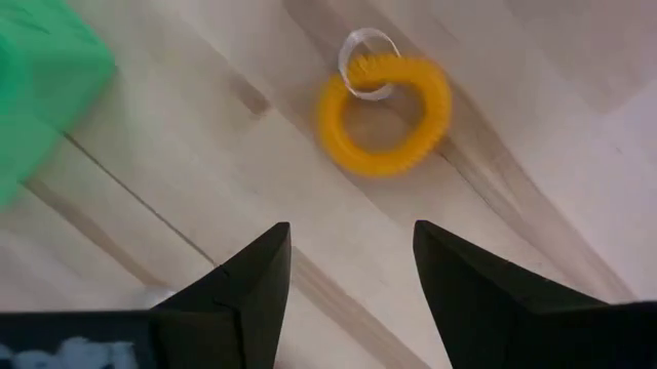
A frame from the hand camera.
(1) How much more distant than pixel (391, 117) is pixel (426, 332), in inches?
Solution: 1.4 inches
(2) Who is nearer to the camera, pixel (68, 255) or pixel (590, 187)?
Solution: pixel (590, 187)
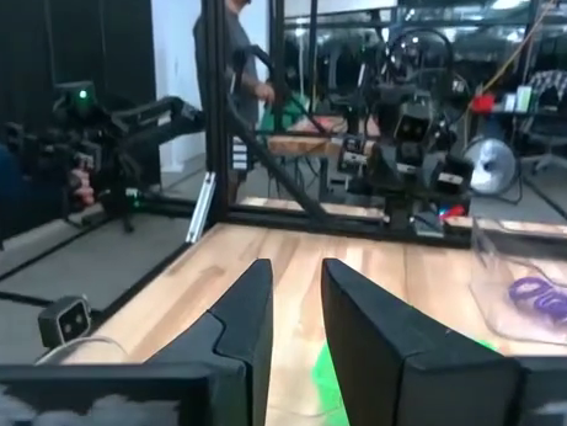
(3) Who is nearer to the camera, pixel (78, 297) or pixel (538, 74)?
Solution: pixel (78, 297)
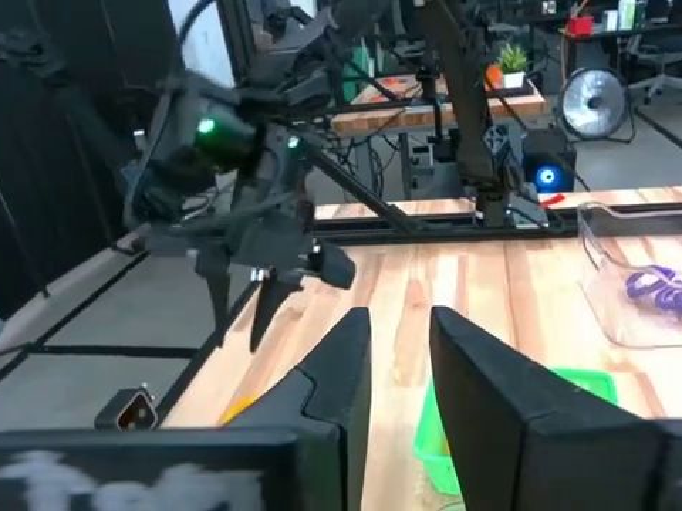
(4) Who is nearer to the camera, pixel (664, 91) or pixel (73, 193)?
Solution: pixel (73, 193)
